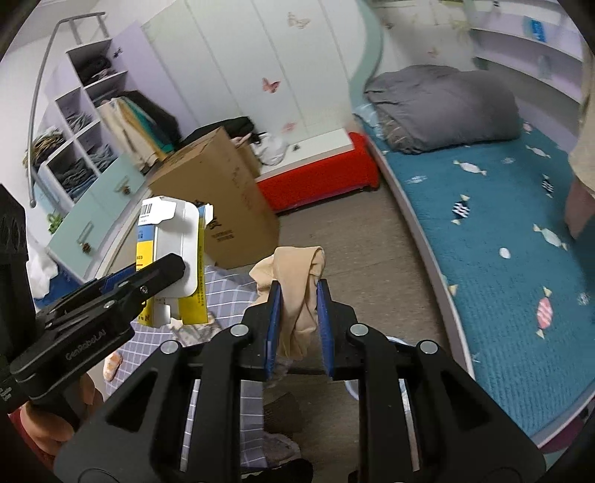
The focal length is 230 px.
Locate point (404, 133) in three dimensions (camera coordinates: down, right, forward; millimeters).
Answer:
(-453, 498, 943)

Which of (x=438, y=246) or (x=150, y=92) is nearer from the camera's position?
(x=438, y=246)

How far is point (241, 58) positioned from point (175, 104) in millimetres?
582

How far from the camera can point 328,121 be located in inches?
61.13

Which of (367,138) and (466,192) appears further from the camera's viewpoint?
(367,138)

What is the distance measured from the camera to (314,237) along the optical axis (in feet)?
4.879

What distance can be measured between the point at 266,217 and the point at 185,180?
0.604m

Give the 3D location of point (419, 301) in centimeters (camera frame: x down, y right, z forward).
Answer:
(34.5, 57.1, 94.6)

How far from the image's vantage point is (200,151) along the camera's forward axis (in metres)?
0.974

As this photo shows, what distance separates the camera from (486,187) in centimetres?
71.1

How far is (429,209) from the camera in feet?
2.521

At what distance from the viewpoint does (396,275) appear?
3.585 feet

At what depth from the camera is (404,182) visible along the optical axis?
92.2 cm

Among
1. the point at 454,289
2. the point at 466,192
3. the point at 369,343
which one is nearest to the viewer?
the point at 369,343

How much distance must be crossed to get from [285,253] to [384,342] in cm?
7.4

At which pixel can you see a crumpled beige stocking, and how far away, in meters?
[297, 294], 0.113 meters

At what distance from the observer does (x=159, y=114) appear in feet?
4.051

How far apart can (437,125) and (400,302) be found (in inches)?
34.23
